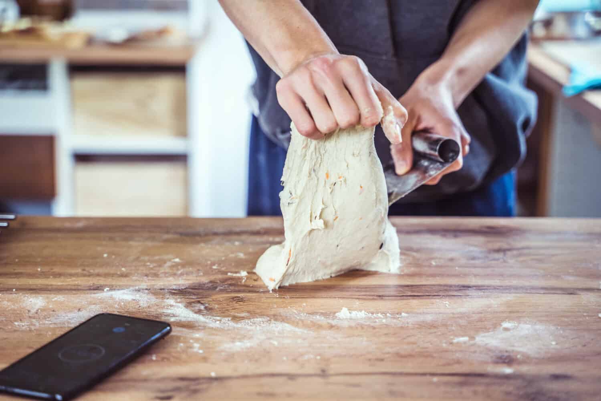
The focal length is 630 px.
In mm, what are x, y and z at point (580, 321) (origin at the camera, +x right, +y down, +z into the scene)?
(299, 129, 670)

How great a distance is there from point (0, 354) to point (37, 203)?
1919 mm

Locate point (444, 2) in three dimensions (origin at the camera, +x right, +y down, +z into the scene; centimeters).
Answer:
(24, -33, 106)

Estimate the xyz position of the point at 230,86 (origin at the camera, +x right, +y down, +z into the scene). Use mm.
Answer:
(-289, -468, 2576)

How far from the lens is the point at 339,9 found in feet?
3.41

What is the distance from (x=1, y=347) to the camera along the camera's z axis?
0.60m

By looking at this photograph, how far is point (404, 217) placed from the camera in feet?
3.38

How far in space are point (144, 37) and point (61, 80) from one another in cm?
31

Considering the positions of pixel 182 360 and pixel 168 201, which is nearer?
pixel 182 360

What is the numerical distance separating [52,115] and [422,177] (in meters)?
1.64

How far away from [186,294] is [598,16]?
2.27m

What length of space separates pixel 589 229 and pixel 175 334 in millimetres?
674

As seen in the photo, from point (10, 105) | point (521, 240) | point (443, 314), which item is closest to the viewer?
point (443, 314)

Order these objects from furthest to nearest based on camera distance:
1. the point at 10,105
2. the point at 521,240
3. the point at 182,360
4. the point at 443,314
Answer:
1. the point at 10,105
2. the point at 521,240
3. the point at 443,314
4. the point at 182,360

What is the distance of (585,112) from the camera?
1.45m

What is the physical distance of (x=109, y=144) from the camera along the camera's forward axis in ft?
7.17

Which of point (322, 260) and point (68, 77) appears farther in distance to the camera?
point (68, 77)

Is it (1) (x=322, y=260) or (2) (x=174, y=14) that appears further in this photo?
(2) (x=174, y=14)

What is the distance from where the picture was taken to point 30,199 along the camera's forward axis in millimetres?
2191

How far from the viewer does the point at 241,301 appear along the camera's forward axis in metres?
0.72

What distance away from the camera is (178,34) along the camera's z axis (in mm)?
2213

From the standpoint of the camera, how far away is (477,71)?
1.04 meters

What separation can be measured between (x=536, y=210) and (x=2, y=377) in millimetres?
2814
